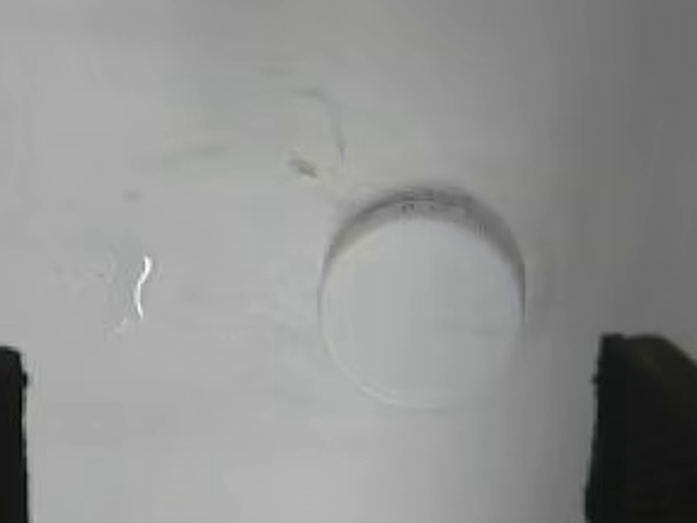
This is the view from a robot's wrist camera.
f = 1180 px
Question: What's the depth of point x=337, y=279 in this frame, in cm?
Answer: 22.7 cm

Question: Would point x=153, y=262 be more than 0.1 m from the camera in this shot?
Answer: yes

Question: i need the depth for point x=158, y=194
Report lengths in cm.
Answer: 23.2 cm

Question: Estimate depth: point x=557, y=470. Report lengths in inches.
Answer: 9.4 in

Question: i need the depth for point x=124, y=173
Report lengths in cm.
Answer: 23.2 cm

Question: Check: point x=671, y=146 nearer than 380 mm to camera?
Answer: yes

